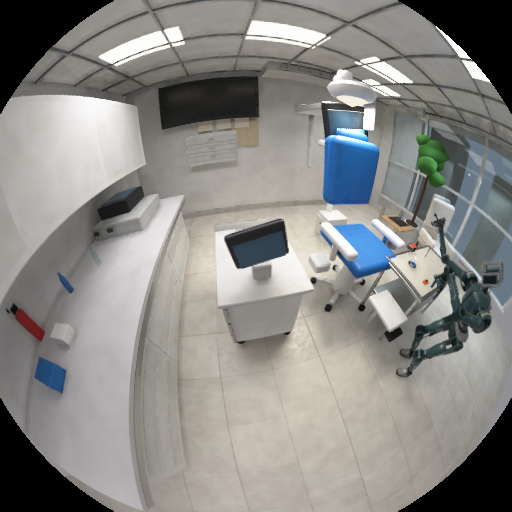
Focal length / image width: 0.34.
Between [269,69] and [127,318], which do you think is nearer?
[127,318]

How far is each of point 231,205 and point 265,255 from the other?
3.174 metres

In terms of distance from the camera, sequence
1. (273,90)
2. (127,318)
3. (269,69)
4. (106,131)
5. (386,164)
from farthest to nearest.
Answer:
(386,164) > (273,90) > (269,69) > (106,131) > (127,318)

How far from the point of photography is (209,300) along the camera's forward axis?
2.109 m

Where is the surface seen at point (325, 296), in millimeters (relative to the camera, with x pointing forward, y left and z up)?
(2098, -890, -519)

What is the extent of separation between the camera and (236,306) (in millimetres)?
1126

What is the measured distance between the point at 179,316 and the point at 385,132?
6074 millimetres

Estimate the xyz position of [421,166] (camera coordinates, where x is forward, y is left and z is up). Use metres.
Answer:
(1.841, -2.945, 1.593)

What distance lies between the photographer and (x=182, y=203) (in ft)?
7.959

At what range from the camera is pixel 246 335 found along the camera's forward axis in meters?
1.526

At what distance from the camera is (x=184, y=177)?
10.824ft

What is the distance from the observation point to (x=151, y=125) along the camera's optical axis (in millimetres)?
2392

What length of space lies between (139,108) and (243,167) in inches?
105.52

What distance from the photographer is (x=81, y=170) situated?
779 millimetres

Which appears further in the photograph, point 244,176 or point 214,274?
point 244,176

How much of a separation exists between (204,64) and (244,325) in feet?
12.307

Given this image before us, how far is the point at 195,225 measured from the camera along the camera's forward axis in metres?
3.586

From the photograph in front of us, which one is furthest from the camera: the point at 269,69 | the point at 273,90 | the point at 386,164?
the point at 386,164

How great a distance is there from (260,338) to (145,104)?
4464 mm

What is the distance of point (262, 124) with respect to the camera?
289.3 cm

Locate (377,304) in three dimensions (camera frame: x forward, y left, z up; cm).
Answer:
(132.7, -113.1, -45.1)

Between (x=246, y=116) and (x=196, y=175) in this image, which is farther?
(x=196, y=175)

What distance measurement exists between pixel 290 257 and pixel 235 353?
1.099m
